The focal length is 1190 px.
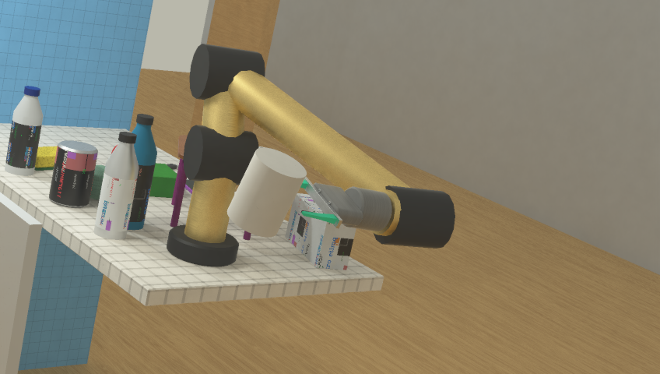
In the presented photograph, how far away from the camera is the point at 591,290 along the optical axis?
4.725m

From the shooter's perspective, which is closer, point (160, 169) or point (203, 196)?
point (203, 196)

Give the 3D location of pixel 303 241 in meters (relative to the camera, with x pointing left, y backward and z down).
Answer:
(0.050, -2.216, 0.103)

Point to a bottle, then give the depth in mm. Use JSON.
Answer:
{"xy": [25, 134], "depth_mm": 2287}

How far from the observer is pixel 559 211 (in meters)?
5.595

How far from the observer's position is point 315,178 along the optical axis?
553.0 centimetres

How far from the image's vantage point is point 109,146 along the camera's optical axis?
105.76 inches

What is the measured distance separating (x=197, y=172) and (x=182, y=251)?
0.141m

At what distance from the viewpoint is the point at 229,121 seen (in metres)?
2.009

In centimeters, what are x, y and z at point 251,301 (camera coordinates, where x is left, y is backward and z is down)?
(24.7, -375.0, 36.1)

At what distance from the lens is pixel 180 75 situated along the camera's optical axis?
7378 millimetres

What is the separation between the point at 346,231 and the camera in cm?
215.2

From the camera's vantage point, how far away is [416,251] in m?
4.718

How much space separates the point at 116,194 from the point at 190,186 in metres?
0.443

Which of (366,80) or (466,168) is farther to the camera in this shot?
(366,80)

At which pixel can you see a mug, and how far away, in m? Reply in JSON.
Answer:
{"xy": [266, 192], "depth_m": 1.703}

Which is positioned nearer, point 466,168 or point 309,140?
point 309,140

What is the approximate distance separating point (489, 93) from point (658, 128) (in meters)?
0.972

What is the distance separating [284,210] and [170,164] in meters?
0.928
